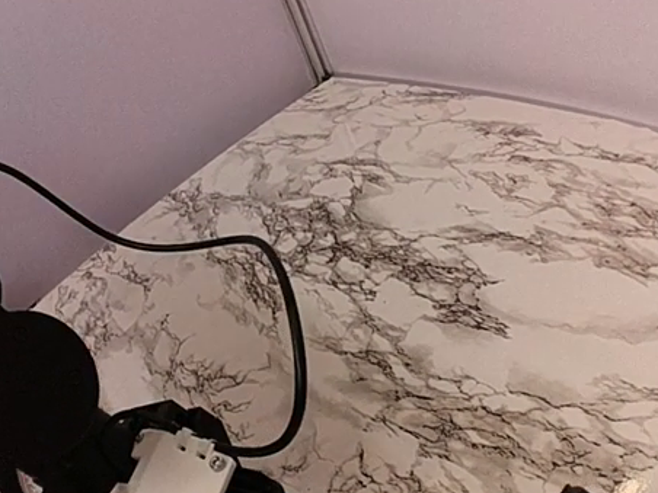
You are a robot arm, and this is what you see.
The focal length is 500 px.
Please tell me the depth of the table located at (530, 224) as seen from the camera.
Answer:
0.425 m from the camera.
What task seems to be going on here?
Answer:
No clear task is visible
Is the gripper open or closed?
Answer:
Can't tell from this view
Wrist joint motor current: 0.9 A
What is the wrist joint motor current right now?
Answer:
0.9 A
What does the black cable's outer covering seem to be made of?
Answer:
It looks like rubber or soft plastic.
